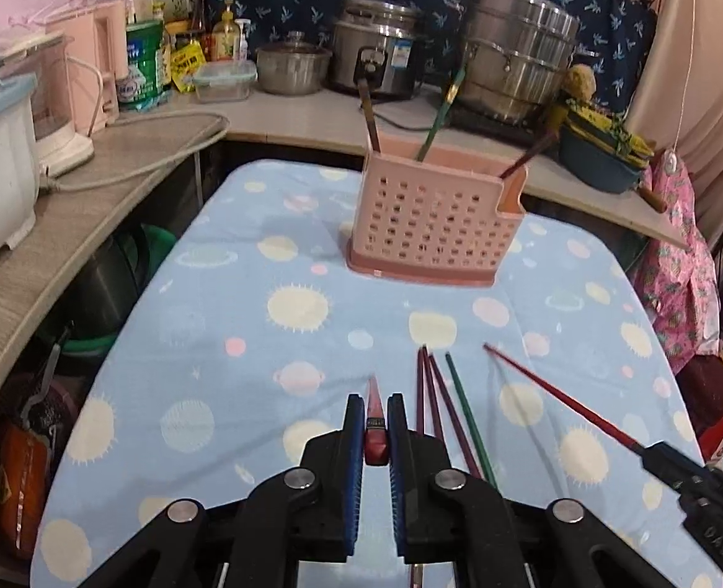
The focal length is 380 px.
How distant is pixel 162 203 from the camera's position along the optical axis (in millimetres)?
705

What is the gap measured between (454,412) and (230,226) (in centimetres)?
34.2

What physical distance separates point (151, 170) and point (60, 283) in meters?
0.217

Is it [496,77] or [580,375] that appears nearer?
[580,375]

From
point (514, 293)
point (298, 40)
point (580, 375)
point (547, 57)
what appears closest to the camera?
point (580, 375)

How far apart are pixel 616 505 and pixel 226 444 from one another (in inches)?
14.21

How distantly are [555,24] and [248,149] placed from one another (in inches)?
27.86

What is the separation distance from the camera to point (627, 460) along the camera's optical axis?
30.0 cm

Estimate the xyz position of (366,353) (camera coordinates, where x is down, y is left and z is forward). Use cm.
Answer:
(5.6, -0.5, 35.6)

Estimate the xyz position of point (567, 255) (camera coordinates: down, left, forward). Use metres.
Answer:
(-0.064, -0.333, 0.552)

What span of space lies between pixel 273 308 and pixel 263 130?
0.426 meters

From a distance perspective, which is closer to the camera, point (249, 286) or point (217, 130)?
point (249, 286)

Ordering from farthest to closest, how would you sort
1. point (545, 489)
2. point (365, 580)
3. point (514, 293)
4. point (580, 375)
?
point (514, 293) → point (580, 375) → point (545, 489) → point (365, 580)

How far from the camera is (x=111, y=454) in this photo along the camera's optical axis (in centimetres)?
23.9

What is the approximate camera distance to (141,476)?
0.767 feet

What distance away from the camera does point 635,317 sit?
1.542 ft

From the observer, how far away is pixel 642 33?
29.24 inches

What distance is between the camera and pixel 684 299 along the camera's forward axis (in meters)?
0.773

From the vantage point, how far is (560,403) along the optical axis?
0.344 meters

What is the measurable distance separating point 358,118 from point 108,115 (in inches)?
20.38

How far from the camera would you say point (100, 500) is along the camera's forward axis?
21.0 centimetres

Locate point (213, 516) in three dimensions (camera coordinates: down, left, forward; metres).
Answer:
(0.047, 0.032, 0.067)

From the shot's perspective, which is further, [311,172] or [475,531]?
[311,172]
